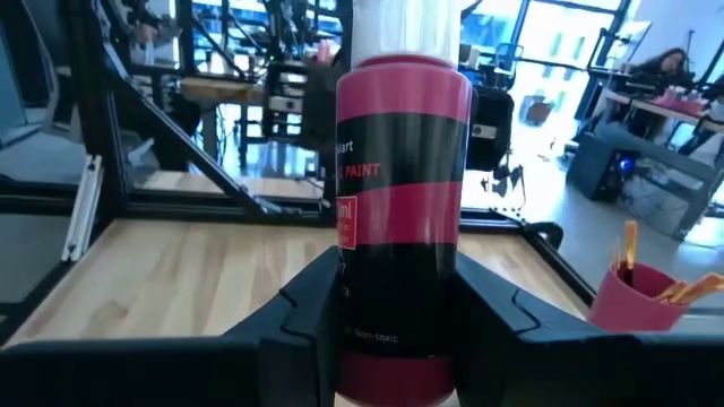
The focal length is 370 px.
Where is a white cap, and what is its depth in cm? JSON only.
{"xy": [403, 27], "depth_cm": 8.1}
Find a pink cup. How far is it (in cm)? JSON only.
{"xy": [627, 310], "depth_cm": 39.2}
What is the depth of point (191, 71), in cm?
162.3
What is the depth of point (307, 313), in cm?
6.6
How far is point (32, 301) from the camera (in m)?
0.421
